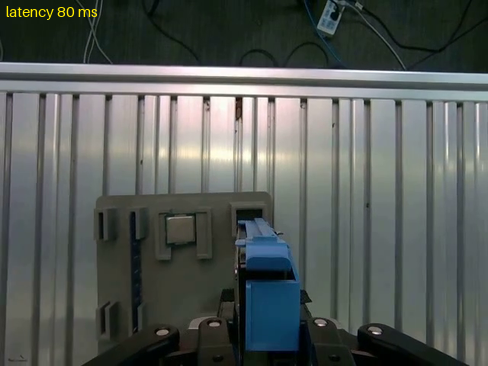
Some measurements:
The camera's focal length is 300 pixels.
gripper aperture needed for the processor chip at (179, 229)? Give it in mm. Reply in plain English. Approximately 33 mm.
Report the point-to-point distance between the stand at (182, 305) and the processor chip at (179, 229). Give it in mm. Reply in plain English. Straight line: 91 mm.
